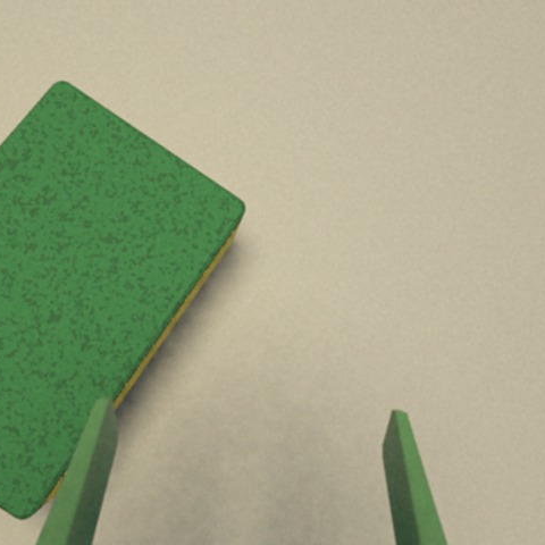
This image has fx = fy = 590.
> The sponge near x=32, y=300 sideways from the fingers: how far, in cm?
left: 5.6
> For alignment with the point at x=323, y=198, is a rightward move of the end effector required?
Yes
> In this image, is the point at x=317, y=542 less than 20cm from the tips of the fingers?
Yes
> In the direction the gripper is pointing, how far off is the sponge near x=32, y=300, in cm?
4.3
